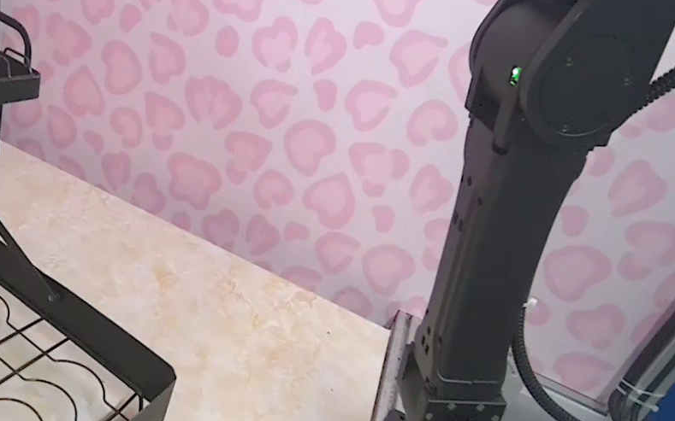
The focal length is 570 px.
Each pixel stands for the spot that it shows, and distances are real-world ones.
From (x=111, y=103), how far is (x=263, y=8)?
270mm

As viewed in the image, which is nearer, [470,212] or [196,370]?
[470,212]

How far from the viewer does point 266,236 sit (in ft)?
2.81

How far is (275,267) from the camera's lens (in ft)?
2.85

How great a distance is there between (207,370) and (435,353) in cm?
25.6

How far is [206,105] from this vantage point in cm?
81.4

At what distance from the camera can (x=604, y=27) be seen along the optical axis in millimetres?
327

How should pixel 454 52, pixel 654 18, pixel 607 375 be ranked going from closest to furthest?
pixel 654 18
pixel 454 52
pixel 607 375

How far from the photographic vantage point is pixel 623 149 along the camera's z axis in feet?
2.44

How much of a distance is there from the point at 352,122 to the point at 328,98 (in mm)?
42

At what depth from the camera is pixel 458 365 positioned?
0.44m

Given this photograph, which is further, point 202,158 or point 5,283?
point 202,158

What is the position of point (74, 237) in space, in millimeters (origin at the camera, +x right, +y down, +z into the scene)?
(-338, 31, 684)

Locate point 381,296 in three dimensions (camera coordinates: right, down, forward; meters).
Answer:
(0.054, 0.119, 0.851)

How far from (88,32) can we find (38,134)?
0.616 ft

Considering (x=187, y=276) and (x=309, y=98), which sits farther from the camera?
(x=309, y=98)

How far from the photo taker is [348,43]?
760 millimetres

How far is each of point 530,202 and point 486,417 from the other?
0.17 metres

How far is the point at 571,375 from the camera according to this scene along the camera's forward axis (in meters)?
0.83

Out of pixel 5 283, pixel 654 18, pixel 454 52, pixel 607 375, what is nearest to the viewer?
pixel 654 18

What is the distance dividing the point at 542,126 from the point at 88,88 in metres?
0.70

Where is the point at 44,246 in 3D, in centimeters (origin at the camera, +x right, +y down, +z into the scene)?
(-36.0, 3.9, 64.6)

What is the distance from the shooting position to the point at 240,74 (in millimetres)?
793
